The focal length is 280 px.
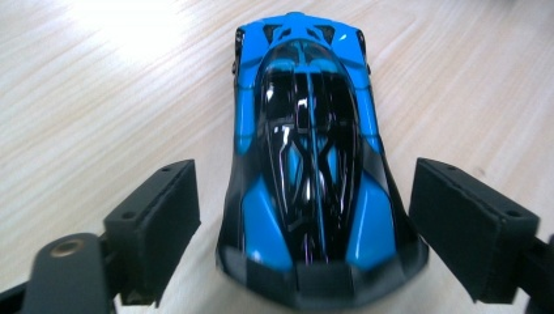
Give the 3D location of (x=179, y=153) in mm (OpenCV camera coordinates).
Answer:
(-47, -1, 139)

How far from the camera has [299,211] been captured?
0.10 meters

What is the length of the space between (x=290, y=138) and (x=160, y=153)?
0.228ft

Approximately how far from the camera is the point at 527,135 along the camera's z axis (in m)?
0.15

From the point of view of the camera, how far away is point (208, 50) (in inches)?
6.72

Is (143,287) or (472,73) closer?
(143,287)

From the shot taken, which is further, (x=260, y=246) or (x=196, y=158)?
(x=196, y=158)

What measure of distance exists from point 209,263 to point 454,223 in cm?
9.0

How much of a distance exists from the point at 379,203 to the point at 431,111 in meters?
0.09

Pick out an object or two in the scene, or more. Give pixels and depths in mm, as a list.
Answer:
- car (307, 131): 110 mm

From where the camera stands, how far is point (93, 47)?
0.17 meters

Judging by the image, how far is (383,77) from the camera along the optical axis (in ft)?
0.54

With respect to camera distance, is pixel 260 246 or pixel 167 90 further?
pixel 167 90

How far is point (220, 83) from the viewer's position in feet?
0.52

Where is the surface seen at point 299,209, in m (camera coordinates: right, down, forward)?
(0.008, 0.019, 0.098)

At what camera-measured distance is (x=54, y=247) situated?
0.06 m

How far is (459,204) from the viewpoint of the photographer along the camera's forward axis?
71 millimetres

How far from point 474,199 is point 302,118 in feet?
0.21
